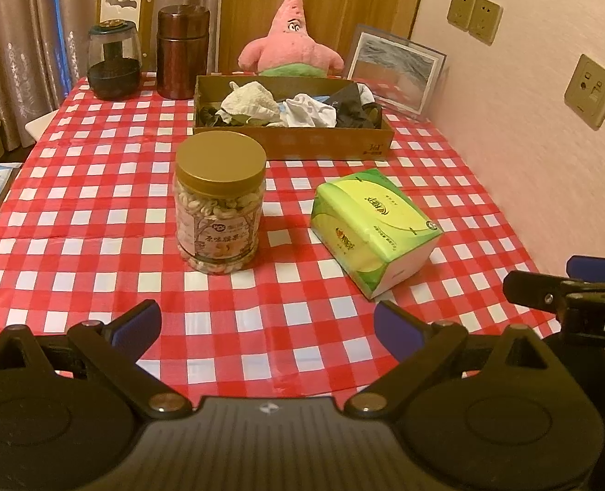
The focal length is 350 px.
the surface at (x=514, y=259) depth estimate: 49.2 cm
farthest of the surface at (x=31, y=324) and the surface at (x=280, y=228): the surface at (x=280, y=228)
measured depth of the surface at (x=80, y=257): 36.2 cm
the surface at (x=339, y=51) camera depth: 78.7 cm
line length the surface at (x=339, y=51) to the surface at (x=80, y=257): 76.9 cm
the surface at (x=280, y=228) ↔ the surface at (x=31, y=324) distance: 33.6 cm
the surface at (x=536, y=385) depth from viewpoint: 5.8 cm
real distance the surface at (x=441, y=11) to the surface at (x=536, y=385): 87.3 cm
